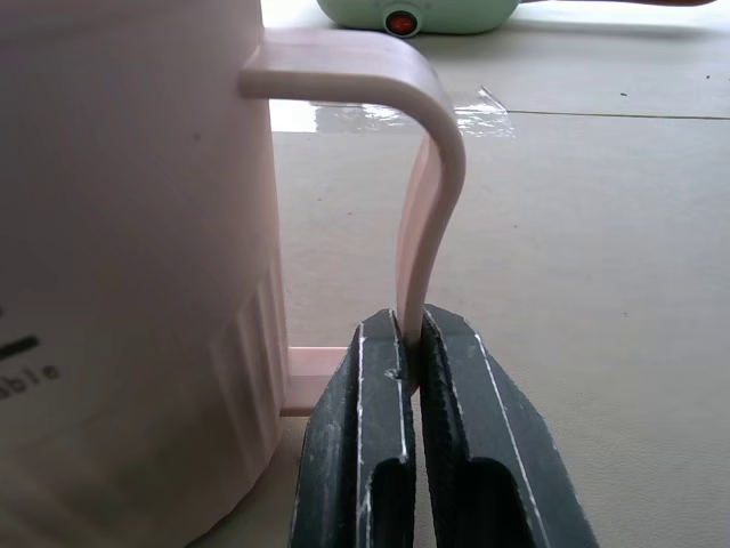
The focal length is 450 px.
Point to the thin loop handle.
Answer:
[426,194]

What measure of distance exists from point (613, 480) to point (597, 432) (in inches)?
0.47

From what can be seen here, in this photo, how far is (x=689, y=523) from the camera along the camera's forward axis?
3.82 inches

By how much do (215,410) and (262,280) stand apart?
0.081 feet

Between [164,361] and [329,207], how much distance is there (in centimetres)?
12.6

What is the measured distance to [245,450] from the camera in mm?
92

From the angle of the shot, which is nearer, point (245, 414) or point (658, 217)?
point (245, 414)

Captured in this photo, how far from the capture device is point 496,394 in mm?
67

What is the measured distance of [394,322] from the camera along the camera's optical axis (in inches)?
3.25

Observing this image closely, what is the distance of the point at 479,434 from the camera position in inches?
2.44

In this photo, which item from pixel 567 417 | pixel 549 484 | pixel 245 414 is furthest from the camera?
pixel 567 417

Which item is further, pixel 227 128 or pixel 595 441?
pixel 595 441

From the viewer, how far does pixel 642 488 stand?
0.337 ft

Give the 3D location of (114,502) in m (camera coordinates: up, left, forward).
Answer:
(-0.040, 0.042, 0.077)

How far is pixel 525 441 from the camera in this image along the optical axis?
6.2 cm

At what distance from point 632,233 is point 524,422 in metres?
0.150

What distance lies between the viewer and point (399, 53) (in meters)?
0.067

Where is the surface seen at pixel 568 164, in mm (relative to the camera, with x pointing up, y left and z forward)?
(54, -104, 223)
